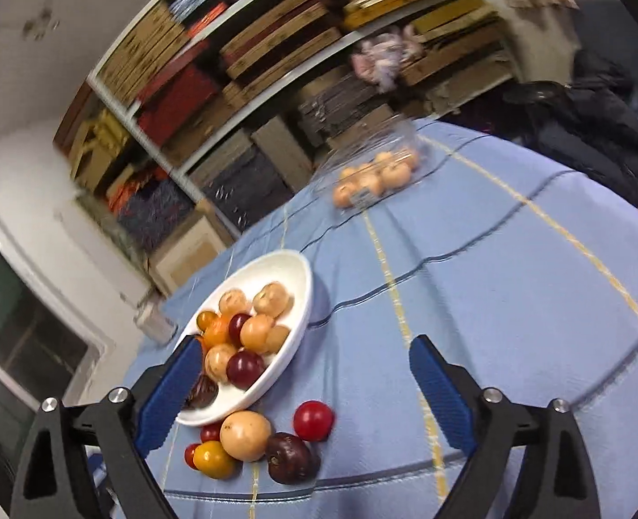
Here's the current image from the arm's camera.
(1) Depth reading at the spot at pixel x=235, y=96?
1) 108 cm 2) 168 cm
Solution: 1
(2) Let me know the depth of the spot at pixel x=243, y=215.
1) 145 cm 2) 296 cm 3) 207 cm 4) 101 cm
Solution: 1
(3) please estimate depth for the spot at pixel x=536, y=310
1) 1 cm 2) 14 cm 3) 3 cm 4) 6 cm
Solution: 2
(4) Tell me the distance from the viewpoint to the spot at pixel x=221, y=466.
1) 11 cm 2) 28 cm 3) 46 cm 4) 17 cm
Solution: 4
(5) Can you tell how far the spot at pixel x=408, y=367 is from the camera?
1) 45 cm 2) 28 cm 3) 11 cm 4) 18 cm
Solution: 4
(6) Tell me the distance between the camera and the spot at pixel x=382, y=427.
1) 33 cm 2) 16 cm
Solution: 2
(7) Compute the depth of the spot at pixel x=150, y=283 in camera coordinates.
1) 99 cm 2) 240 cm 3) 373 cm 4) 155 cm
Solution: 4
